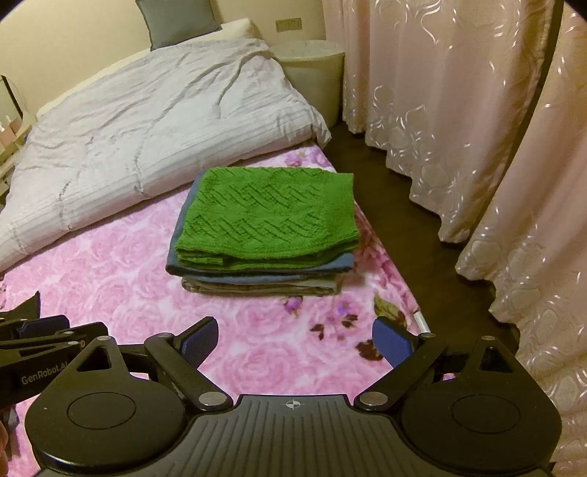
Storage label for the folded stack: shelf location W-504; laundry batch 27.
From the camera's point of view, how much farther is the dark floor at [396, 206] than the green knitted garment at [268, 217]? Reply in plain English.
Measured from the camera, the dark floor at [396, 206] sits behind the green knitted garment at [268, 217] by 79.4 cm.
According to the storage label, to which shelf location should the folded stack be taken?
The folded stack should be taken to shelf location W-504.
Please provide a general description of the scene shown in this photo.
The photo shows a bedroom with a bed on which a stack of folded garments rests on floral bedding, beside a rumpled pale duvet. Light-coloured patterned curtains hang on the right above a dark floor. Black gripper parts are visible along the lower edge of the view.
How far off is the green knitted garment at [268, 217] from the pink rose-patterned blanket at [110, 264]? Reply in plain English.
As the crow flies, the pink rose-patterned blanket at [110, 264] to the green knitted garment at [268, 217] is 46.5 cm.
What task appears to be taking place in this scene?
Folding and stacking clothes.
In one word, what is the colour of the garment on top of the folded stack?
Green
